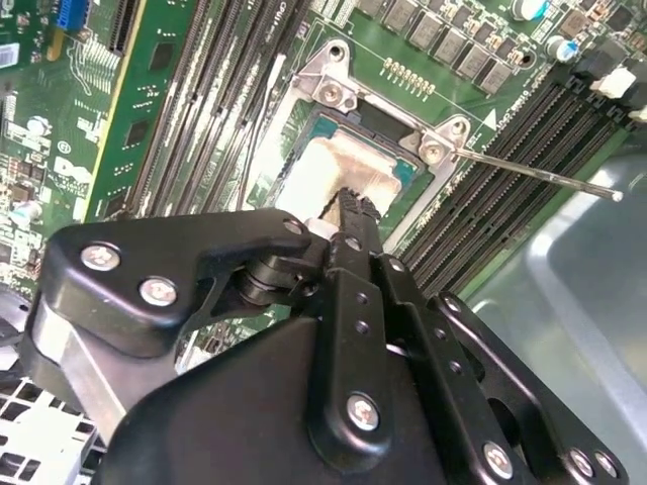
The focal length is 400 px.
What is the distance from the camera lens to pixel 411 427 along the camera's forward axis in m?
0.07

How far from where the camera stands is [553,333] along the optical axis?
0.514 feet

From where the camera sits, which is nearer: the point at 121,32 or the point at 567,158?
the point at 121,32

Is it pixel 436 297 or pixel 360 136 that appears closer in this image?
pixel 436 297

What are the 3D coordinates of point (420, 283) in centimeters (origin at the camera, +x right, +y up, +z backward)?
(4.9, -2.1, -20.1)

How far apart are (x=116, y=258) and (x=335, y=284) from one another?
0.05m

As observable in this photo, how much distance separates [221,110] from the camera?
0.510 feet

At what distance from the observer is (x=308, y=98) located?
152mm

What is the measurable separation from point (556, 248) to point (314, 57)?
0.430 feet

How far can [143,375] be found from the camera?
6.5 centimetres

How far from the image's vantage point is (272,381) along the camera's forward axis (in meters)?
0.07

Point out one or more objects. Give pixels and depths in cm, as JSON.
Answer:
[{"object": "cpu", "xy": [328, 170], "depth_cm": 16.2}, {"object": "thin locking lever", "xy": [536, 174], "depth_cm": 11.8}]

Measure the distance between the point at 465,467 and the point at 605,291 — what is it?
4.66 inches

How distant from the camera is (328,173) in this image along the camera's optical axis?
0.16 metres

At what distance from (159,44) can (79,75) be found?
0.160ft

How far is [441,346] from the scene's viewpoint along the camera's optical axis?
90 millimetres

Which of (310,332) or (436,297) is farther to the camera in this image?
(436,297)

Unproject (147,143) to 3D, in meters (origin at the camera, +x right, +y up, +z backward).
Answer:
(-0.069, 0.038, -0.158)
